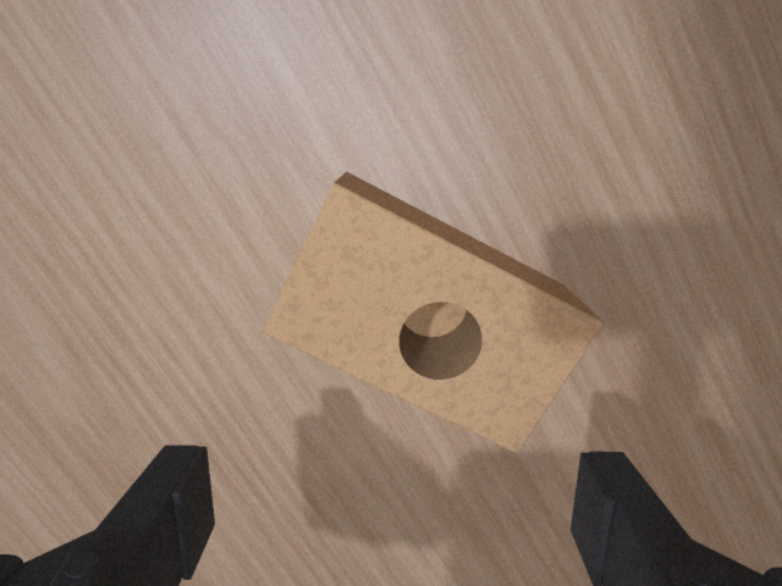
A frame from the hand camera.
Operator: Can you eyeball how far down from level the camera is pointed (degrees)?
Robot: Approx. 74°.
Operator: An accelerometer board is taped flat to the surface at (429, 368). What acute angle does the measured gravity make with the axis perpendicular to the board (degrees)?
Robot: Approx. 90°.
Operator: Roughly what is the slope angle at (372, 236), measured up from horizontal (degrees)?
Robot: Approx. 0°.
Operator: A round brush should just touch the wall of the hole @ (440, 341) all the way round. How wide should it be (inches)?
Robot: Approx. 1 in.
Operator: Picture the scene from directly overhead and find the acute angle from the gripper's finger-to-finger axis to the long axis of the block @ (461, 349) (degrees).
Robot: Approx. 27°.
